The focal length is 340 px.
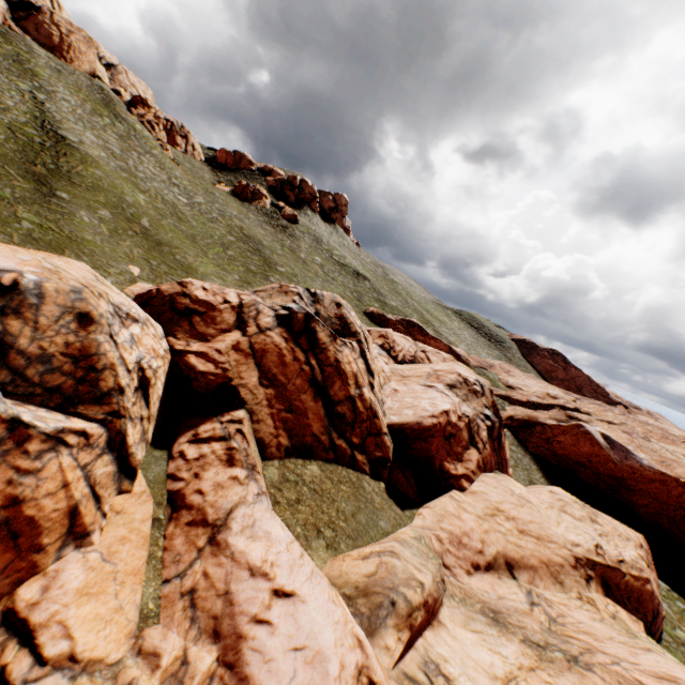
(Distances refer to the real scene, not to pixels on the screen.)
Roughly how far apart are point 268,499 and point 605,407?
69210 millimetres

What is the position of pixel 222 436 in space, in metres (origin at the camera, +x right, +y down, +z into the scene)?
(-5.41, 4.21, 15.39)

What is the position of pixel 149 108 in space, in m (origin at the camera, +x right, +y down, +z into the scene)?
(-31.62, -38.28, 56.06)

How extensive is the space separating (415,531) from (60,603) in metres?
14.3

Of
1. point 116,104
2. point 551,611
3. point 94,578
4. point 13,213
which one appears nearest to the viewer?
point 94,578

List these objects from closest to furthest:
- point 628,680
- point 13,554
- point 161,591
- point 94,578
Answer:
point 13,554
point 94,578
point 161,591
point 628,680

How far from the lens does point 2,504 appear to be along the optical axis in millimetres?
8438

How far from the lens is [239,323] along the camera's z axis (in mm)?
19172

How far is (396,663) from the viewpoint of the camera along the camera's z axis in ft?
35.7

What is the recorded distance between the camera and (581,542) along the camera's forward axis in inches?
837

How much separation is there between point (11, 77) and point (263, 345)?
41161 mm

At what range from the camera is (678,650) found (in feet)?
70.6

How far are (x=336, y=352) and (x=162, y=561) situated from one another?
13.3 metres

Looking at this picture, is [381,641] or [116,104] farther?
[116,104]

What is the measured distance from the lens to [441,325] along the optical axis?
63.9 m

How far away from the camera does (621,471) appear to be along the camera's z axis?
113 ft

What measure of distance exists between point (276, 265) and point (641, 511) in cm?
4775

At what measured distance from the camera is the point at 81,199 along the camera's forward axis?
26.6 metres

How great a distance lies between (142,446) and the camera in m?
13.9

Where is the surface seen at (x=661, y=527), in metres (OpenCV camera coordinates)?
(33.03, 19.09, 35.41)

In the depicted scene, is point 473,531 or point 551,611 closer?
point 551,611

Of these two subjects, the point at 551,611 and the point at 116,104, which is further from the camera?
the point at 116,104

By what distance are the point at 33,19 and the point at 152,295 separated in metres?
58.2
